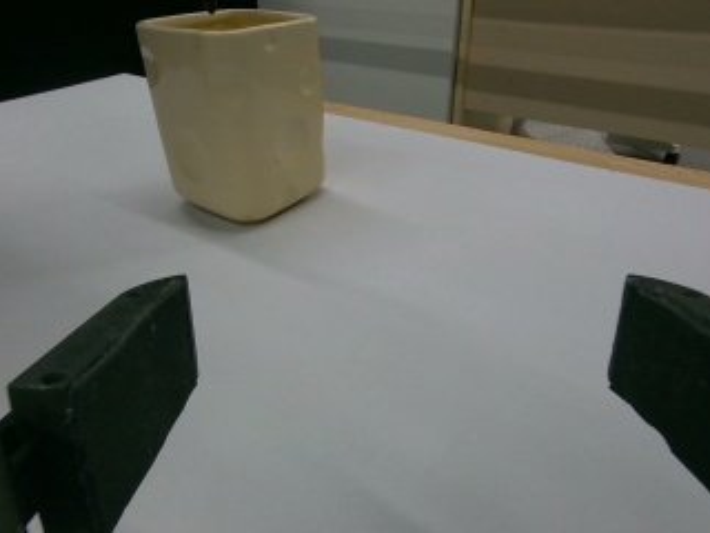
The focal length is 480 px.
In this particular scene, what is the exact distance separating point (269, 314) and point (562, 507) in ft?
0.463

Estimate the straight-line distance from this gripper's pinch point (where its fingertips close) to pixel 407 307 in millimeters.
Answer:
119

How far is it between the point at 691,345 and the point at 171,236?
26.9 centimetres

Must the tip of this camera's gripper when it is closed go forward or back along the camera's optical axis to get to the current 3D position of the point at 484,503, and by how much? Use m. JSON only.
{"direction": "forward", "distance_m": 0.037}

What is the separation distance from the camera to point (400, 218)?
30.1 cm

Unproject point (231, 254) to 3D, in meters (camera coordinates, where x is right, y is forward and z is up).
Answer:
(-0.069, 0.270, 0.007)

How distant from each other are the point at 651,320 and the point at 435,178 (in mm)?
274

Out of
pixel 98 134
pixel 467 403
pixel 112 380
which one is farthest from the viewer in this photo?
pixel 98 134

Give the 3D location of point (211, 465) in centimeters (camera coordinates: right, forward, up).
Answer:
(-4.8, 16.2, -6.7)

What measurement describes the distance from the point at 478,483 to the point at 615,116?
1.371 meters

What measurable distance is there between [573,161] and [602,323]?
0.252m

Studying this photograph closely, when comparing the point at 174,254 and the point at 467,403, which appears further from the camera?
the point at 174,254

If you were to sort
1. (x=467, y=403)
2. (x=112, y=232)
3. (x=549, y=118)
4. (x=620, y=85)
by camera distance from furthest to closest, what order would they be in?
(x=549, y=118) > (x=620, y=85) > (x=112, y=232) > (x=467, y=403)

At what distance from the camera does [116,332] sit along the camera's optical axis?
0.072m

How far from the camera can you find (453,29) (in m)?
1.350

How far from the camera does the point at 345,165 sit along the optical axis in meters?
0.374

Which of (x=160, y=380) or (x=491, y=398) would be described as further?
(x=491, y=398)

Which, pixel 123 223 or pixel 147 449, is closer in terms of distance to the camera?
pixel 147 449

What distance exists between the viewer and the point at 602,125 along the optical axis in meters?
1.295

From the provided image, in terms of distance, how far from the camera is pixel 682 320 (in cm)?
7.9

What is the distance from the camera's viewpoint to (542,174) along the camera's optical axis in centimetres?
35.4

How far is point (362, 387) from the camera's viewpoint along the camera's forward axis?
0.188m

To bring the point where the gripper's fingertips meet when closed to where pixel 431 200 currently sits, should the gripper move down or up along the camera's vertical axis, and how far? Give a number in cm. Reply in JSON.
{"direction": "up", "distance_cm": 5.0}

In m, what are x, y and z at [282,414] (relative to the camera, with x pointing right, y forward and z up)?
(-0.027, 0.178, -0.055)

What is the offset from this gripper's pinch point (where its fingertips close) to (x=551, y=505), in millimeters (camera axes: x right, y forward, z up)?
(51, 36, -68)

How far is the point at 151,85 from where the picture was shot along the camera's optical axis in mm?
273

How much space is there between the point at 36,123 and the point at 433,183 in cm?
40.1
